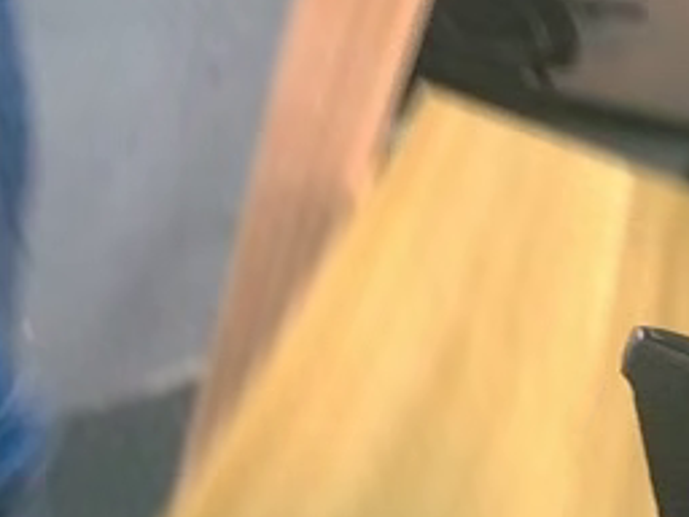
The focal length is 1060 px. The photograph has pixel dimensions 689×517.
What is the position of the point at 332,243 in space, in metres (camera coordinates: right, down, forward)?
(-0.005, -0.005, 0.369)

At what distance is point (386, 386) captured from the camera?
0.320 meters

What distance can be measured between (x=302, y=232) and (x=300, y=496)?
14.4cm

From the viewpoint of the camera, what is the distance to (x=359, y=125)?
0.390 metres

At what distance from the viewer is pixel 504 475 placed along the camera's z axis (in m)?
0.303

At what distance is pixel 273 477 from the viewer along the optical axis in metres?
0.289

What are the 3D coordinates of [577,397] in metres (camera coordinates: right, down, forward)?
(0.069, 0.042, 0.332)

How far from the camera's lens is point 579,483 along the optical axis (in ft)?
1.007

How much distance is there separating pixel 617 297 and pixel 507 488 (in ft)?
0.325

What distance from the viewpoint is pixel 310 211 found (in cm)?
40.3

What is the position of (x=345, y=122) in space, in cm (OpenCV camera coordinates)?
(-0.1, -4.9, 38.8)

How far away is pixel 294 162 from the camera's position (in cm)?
39.7

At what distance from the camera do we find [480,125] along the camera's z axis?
0.432 metres

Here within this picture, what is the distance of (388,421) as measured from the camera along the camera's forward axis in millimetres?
311
